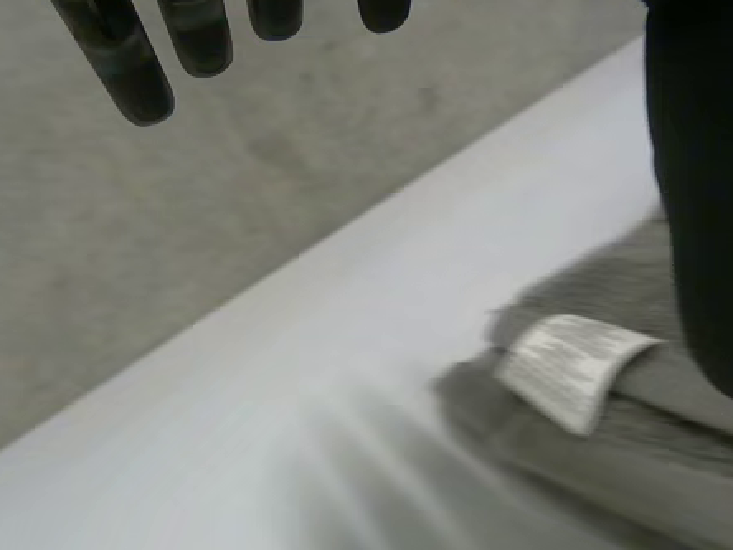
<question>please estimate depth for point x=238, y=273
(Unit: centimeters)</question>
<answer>66.6 centimeters</answer>
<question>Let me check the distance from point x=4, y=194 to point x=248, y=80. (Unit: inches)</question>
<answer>9.5 inches</answer>
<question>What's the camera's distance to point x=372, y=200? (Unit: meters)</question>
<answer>0.705 meters</answer>
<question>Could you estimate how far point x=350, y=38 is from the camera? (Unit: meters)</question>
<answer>0.671 meters</answer>
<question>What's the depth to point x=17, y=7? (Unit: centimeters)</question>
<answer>56.8 centimeters</answer>
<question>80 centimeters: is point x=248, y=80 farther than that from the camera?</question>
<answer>Nope</answer>
